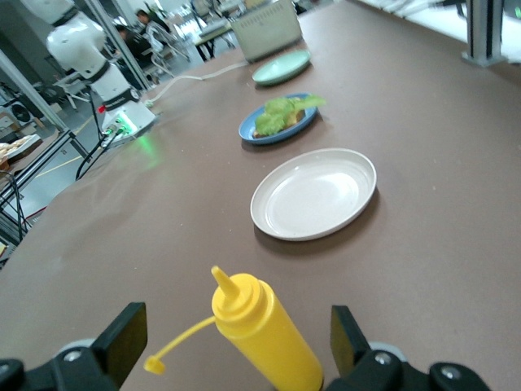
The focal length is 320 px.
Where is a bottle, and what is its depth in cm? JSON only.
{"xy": [252, 318], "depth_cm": 20.8}
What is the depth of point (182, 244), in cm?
54.8
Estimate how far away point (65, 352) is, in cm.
10.8
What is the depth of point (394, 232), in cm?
38.9
